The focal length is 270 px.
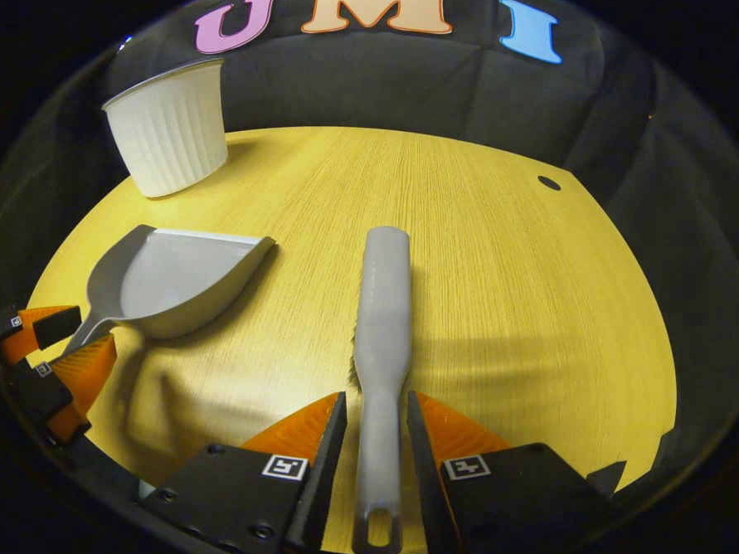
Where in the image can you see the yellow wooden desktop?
(511,271)

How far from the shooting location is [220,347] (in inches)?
7.51

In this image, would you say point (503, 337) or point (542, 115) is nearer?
point (503, 337)

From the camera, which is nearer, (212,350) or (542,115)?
(212,350)

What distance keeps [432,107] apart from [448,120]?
46 mm

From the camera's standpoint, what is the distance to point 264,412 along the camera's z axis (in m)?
0.162

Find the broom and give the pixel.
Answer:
(381,313)

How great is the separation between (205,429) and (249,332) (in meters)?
0.103

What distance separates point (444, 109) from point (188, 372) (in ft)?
1.995

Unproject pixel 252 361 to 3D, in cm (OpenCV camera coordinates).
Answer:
(-9.3, 7.5, 18.7)

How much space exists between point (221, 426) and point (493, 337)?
0.243 metres

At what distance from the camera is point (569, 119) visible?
356 mm

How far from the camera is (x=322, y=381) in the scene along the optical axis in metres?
0.181

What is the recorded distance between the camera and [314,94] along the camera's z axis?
40.4 centimetres

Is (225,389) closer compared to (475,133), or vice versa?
(225,389)

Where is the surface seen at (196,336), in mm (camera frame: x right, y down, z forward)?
(-153, 57, 194)

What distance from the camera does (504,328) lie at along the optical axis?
0.219 m

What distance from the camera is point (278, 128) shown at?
0.468m

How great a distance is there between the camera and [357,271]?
247mm
